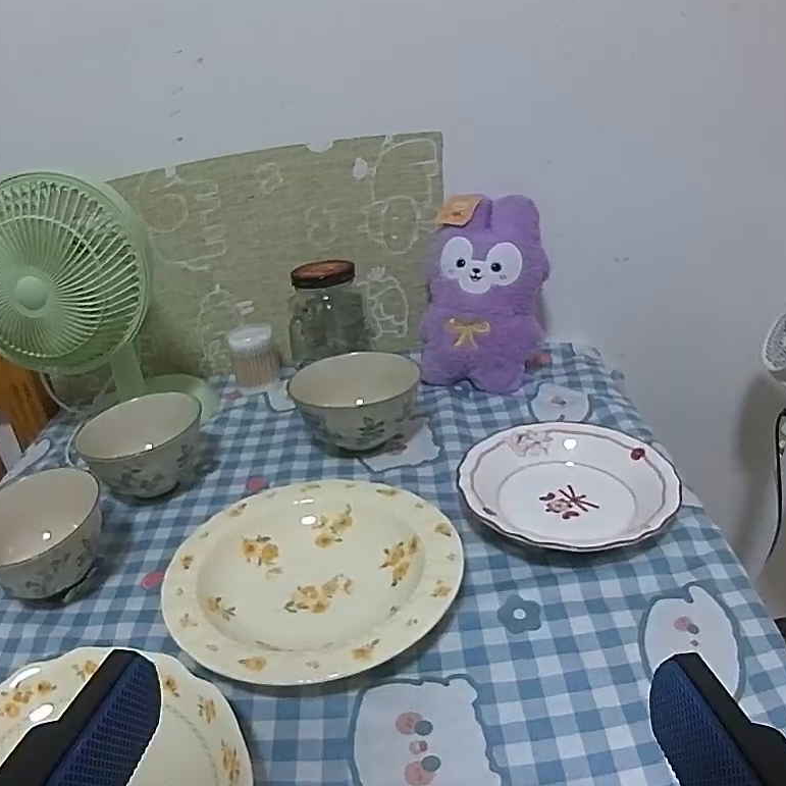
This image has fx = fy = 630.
Query: If the robot picked up the flowered plate at x=553, y=484 and carried it over to the plush toy at x=485, y=268, would it move up or down in the image?
Result: up
Query: Quick check: is the plush toy at x=485, y=268 more than 0.3 metres wide?
Result: no
Query: In which direction, left or right, would the flowered plate at x=553, y=484 need to slide to be horizontally centred in this wrist-camera image?
Result: left
